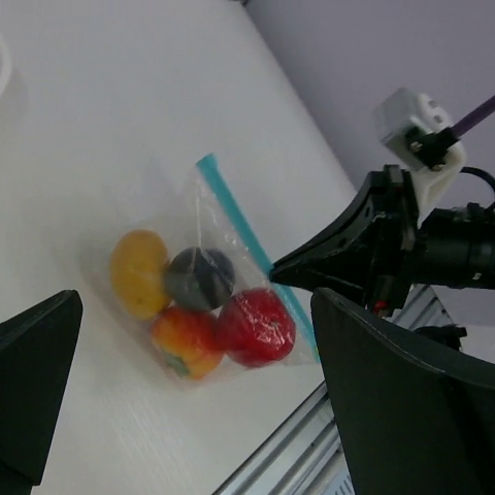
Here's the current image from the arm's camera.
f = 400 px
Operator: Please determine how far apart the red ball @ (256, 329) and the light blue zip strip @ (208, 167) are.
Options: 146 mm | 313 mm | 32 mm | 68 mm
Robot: 146 mm
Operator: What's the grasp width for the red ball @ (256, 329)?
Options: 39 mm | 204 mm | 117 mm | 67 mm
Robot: 67 mm
